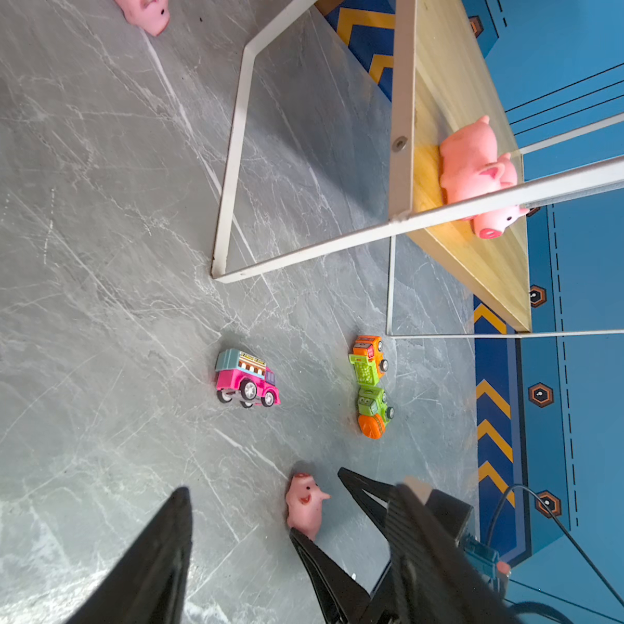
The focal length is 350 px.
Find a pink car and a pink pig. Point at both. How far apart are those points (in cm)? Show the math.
Pink car: pixel (245, 378), depth ≈ 25.5 cm
Pink pig: pixel (303, 499), depth ≈ 30.7 cm
Offset in the image plane ≈ 11.8 cm
Depth offset = 30.7 − 25.5 = 5.2 cm
Straight-line distance = √(offset in the image plane² + depth offset²) = √(11.8² + 5.2²) = 12.9 cm
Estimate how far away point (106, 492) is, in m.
0.207
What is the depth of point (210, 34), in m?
0.288
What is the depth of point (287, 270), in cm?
33.6
